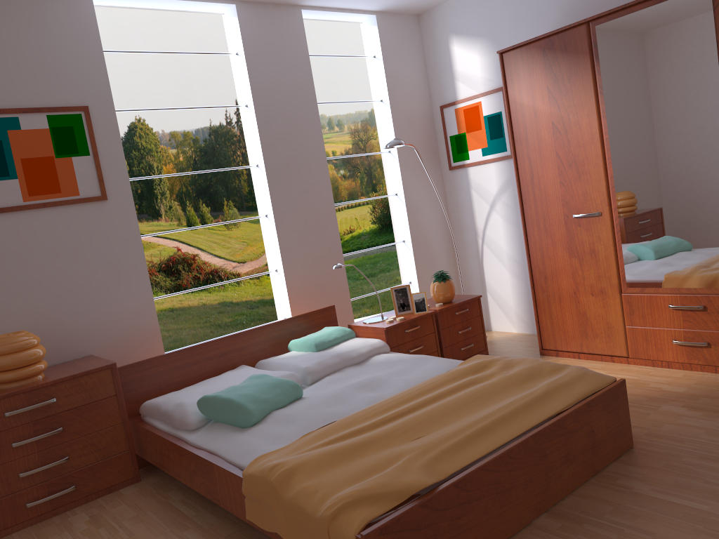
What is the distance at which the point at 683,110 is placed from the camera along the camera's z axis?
124 inches

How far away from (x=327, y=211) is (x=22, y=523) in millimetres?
2568

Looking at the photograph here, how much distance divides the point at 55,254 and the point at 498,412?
2408 millimetres

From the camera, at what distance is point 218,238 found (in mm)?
6072

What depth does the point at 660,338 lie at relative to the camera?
3.50m

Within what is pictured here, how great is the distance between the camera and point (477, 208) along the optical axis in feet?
16.1

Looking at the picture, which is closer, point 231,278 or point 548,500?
point 548,500

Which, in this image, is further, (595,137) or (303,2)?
(303,2)

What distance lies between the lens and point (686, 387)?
3174 millimetres

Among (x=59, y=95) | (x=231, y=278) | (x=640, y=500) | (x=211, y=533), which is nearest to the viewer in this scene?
(x=640, y=500)

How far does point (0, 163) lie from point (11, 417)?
1.27 metres

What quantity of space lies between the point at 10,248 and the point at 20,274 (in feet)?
0.46

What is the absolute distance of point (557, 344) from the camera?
4.02 meters

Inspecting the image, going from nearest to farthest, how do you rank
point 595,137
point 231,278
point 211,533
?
point 211,533, point 595,137, point 231,278

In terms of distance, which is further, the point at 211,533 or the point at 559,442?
the point at 211,533

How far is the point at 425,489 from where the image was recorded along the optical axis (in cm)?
194

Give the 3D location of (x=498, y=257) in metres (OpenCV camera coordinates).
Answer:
(1.08, -0.10, 4.84)

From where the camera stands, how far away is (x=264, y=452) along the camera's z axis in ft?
7.81

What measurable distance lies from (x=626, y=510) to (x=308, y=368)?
1.67 m

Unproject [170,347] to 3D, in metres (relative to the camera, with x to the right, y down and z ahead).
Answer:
(-1.76, 0.73, 5.81)

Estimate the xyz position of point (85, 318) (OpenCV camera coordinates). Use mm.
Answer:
(-1484, 268, 3371)

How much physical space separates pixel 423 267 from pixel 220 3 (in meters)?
2.41

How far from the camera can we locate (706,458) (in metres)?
2.42
